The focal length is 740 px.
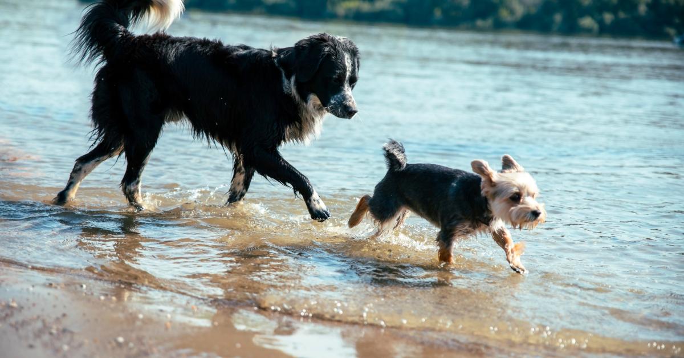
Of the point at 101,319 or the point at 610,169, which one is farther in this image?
the point at 610,169

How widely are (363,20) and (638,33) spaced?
21.8m

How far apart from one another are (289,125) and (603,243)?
2.90m

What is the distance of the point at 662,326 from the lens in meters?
4.51

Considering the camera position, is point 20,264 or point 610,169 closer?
point 20,264

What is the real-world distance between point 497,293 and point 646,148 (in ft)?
23.2

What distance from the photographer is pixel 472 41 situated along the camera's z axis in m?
40.4

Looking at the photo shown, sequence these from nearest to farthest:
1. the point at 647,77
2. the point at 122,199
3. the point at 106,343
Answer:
the point at 106,343 < the point at 122,199 < the point at 647,77

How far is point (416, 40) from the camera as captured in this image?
37.8 metres

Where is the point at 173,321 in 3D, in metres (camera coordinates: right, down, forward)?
(-0.90, 0.76, 3.98)

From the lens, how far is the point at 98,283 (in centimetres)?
454

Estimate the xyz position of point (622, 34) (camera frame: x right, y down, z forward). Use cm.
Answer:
(2097, -1082, 5547)

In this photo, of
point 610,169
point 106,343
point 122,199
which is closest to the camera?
point 106,343

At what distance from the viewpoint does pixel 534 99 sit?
16578mm

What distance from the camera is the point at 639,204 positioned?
775 centimetres

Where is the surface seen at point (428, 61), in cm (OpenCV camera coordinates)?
(291, -396, 2495)

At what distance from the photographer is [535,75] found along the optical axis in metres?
22.3

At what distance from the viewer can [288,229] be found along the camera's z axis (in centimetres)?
642

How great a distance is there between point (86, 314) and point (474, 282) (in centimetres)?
264

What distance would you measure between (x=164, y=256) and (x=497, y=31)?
5380 cm

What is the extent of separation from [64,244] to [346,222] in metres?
2.54

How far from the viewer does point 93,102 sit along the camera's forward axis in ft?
22.2

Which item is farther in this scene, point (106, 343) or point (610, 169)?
point (610, 169)
